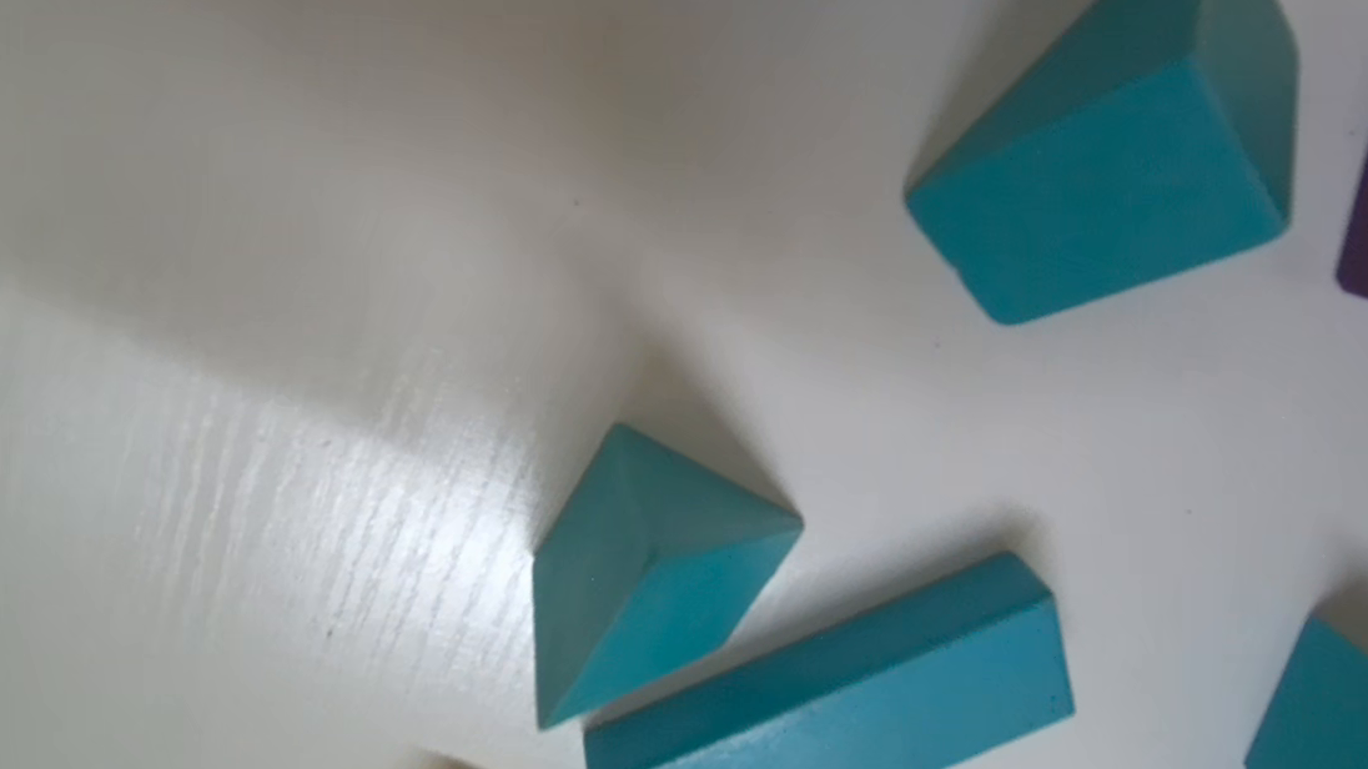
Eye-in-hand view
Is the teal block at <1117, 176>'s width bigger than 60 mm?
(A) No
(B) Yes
A
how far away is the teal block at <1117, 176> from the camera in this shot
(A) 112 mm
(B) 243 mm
A
